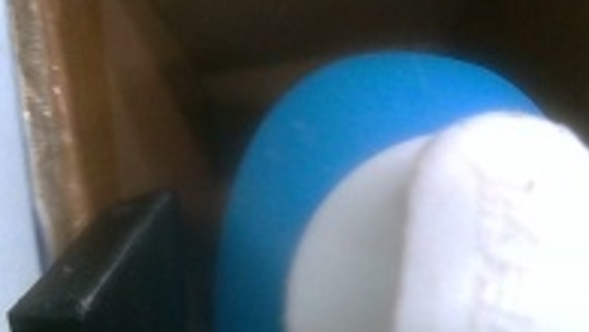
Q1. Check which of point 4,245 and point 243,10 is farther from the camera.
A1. point 4,245

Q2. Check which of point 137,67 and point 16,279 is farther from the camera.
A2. point 16,279

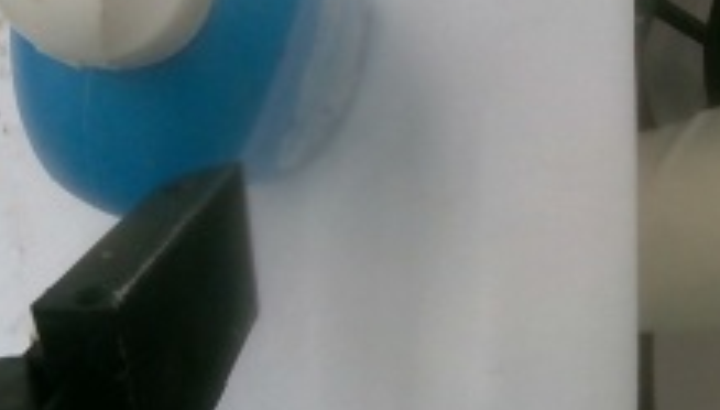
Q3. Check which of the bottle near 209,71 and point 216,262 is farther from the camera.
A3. the bottle near 209,71

